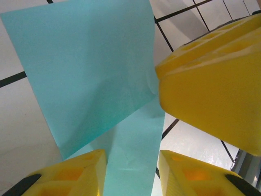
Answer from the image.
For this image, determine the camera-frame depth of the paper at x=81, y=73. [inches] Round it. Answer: Roughly 5 inches.
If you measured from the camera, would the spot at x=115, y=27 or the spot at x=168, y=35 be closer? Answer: The spot at x=115, y=27.
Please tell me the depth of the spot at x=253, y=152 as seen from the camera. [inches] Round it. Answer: Roughly 2 inches.
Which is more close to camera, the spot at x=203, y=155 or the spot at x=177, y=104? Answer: The spot at x=177, y=104.
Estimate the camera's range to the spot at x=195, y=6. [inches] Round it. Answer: Roughly 9 inches.
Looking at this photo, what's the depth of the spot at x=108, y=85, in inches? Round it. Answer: Roughly 5 inches.
